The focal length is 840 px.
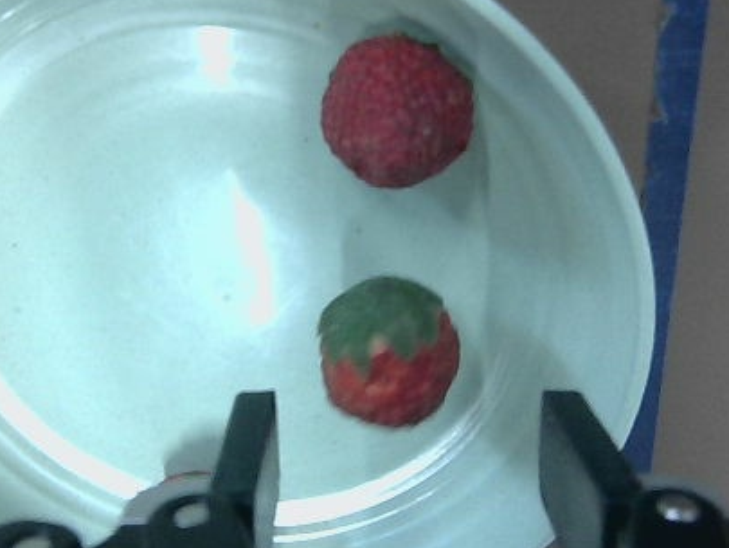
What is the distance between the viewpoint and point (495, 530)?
0.222 metres

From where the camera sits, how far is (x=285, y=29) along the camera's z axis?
0.174 m

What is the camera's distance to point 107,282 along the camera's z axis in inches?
8.19

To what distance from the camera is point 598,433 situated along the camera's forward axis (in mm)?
136

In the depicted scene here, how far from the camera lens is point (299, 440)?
0.229 metres

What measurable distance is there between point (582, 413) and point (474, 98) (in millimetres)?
70

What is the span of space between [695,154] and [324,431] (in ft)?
0.380

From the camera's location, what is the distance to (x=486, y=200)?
0.191m

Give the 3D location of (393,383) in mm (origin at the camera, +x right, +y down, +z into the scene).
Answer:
(6, 24, 184)

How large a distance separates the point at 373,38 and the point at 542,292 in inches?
2.89

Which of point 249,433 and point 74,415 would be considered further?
point 74,415

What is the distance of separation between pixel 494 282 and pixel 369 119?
2.40 inches

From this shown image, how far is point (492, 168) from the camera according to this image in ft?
0.612

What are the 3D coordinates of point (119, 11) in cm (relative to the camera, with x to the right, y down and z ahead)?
(-5.1, -5.5, 17.3)

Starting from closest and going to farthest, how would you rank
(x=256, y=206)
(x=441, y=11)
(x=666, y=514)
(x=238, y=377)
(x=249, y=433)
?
1. (x=666, y=514)
2. (x=249, y=433)
3. (x=441, y=11)
4. (x=256, y=206)
5. (x=238, y=377)

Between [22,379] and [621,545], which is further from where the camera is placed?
[22,379]

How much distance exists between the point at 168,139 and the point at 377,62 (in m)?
0.057

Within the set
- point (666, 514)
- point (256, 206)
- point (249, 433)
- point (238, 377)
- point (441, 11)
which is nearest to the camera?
point (666, 514)

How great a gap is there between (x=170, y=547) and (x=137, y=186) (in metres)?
0.110

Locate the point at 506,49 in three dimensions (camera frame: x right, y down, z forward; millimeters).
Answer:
(28, -44, 164)

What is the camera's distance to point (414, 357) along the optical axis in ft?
0.605

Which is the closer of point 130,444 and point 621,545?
point 621,545

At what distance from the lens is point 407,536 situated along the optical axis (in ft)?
0.768
